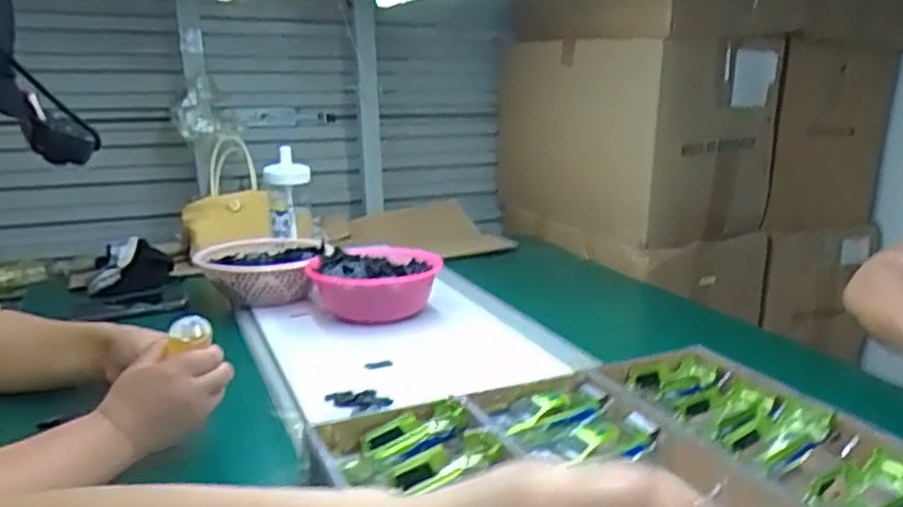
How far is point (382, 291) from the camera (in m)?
1.064
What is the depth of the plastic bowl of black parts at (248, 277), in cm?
116.3
